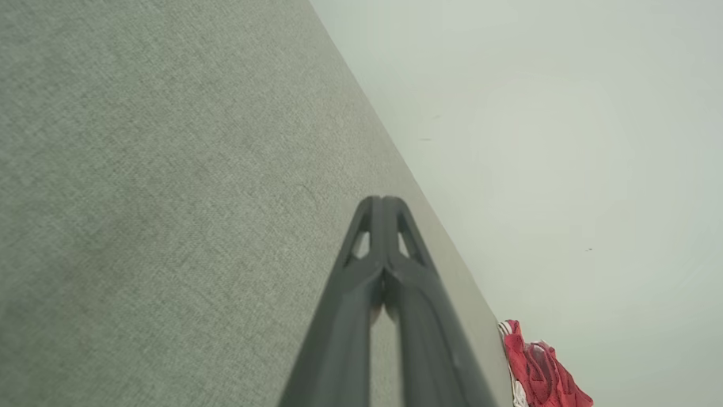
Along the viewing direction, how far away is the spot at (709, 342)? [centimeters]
94 cm.
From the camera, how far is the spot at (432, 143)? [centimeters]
69 cm.
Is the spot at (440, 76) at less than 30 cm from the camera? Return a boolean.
False
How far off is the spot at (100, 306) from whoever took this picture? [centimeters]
13 cm.
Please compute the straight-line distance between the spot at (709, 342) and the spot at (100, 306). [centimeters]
133 cm.
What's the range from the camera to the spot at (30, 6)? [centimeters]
14 cm.
